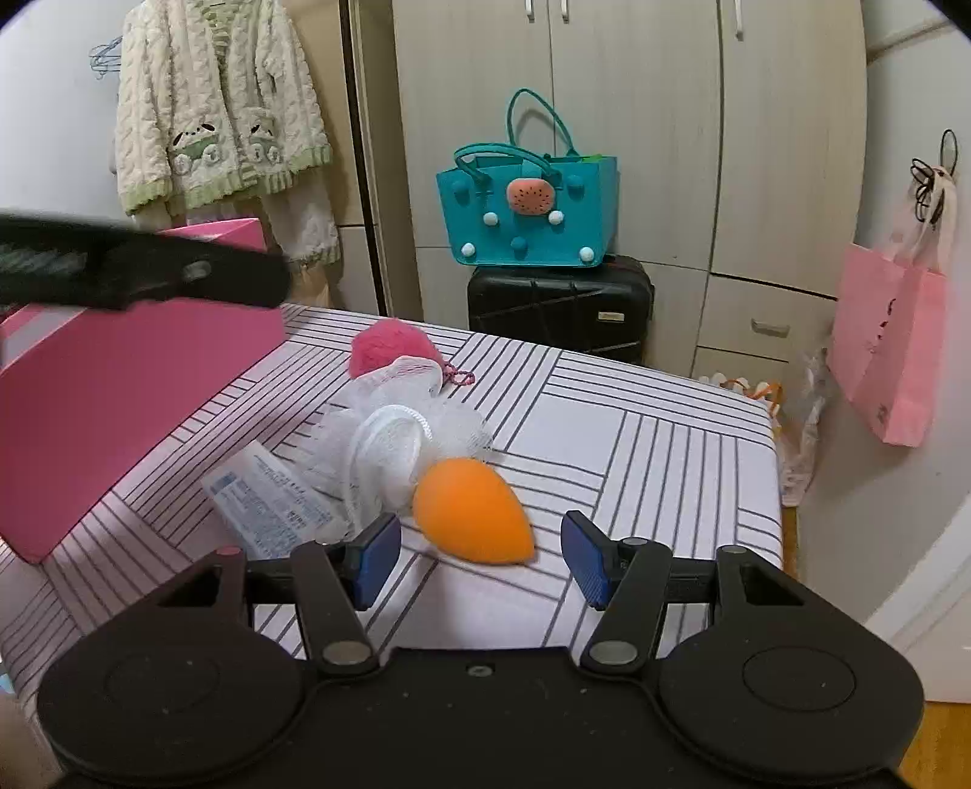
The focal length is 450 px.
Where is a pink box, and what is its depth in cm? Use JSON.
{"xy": [92, 387], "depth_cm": 19.7}
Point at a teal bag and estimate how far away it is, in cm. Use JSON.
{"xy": [514, 206], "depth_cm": 71.5}
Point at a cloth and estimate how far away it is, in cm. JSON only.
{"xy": [217, 99], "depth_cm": 69.9}
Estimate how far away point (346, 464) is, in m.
0.18
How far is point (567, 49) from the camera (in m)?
0.67
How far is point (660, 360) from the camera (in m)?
1.04
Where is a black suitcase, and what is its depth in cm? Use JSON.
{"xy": [592, 311], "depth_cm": 78.7}
